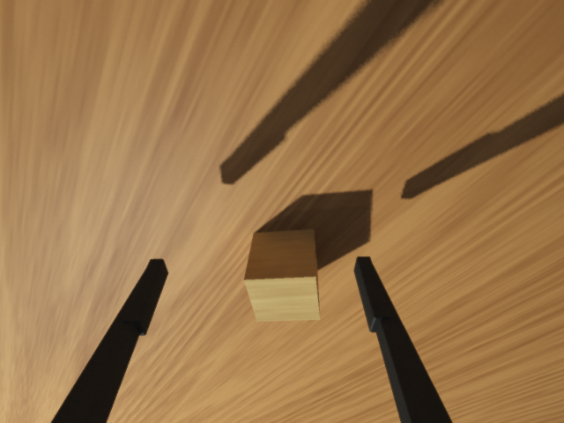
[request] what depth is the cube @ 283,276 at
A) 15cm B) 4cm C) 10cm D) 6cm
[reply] A
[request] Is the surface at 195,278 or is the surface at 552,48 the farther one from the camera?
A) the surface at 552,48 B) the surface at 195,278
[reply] B
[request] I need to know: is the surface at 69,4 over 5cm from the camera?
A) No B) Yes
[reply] B
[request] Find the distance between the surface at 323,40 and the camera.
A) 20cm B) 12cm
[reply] B
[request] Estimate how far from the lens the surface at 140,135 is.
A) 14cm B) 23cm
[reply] A
